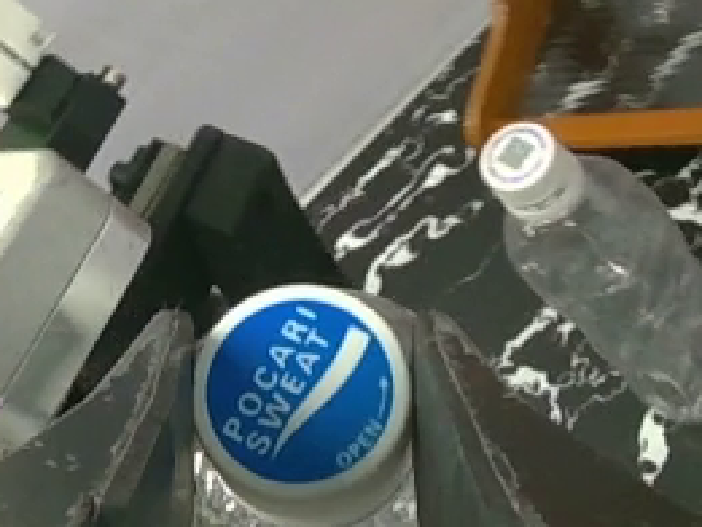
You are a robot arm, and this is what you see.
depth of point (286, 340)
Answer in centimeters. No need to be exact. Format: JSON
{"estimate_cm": 13}

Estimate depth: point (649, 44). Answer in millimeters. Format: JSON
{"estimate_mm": 656}

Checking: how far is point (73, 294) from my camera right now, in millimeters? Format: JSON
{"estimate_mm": 159}

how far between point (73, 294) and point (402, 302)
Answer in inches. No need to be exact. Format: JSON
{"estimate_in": 20}

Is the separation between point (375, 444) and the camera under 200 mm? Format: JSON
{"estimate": true}

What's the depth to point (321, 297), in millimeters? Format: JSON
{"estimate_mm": 135}

